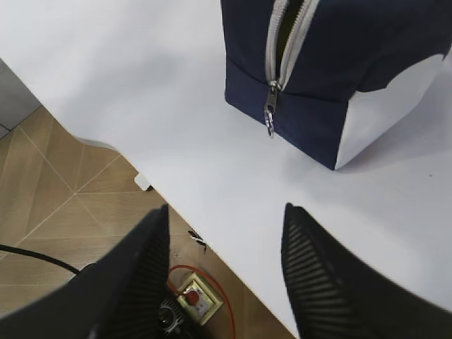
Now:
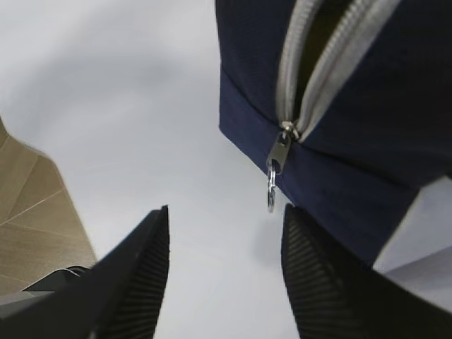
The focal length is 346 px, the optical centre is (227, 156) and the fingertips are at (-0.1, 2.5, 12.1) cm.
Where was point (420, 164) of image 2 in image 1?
[344, 86]
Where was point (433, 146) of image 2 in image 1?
[346, 73]
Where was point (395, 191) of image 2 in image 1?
[338, 106]
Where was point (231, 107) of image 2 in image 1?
[235, 83]
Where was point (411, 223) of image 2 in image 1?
[349, 127]
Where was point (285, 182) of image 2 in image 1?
[277, 120]
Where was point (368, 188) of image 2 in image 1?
[324, 108]
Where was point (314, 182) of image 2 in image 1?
[295, 114]
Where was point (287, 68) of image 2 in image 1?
[271, 47]
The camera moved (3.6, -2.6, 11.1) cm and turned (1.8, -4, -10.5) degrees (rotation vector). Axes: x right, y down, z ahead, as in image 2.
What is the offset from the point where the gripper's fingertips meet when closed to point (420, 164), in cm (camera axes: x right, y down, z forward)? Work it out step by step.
In image 1: (344, 86)
Lens distortion: small
Corrected for the turn = (344, 86) rotated by (-1.8, 4, 10.5) degrees = (381, 121)
Disparity in y = 121 - 164 = -43 px
Pixels from centre = 121 - 156 = -35 px
Depth = (focal length · move down - pixels from centre · move ahead) / disparity = (346 · (-2.6) - (-35) · 11.1) / (-43) = (-899.6 - (-388.5)) / (-43) = -511.1 / (-43) = 11.9 cm
Right of the camera = (x - centre x) · depth / focal length = (420 - 227) · 11.9 / 346 = 6.6 cm
Down from the camera = (y - centre y) · depth / focal length = (164 - 156) · 11.9 / 346 = 0.3 cm
From the fingertips = (right, down, depth) - fingertips = (6.6, 0.3, 11.9) - (-0.1, 2.5, 12.1) = (6.7, -2.2, -0.2) cm
Between the fingers? no
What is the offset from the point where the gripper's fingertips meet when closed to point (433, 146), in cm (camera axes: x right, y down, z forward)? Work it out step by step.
In image 1: (346, 73)
Lens distortion: small
Corrected for the turn = (346, 73) rotated by (-1.8, 4, 10.5) degrees = (385, 108)
Disparity in x = 385 - 433 = -48 px
Pixels from centre = 385 - 227 = 158 px
Depth = (focal length · move right - pixels from centre · move ahead) / disparity = (346 · 3.6 - 158 · 11.1) / (-48) = (1245.6 - 1753.8) / (-48) = -508.2 / (-48) = 10.6 cm
Right of the camera = (x - centre x) · depth / focal length = (433 - 227) · 10.6 / 346 = 6.3 cm
Down from the camera = (y - centre y) · depth / focal length = (146 - 156) · 10.6 / 346 = -0.3 cm
From the fingertips = (right, down, depth) - fingertips = (6.3, -0.3, 10.6) - (-0.1, 2.5, 12.1) = (6.4, -2.8, -1.5) cm
Between the fingers? no
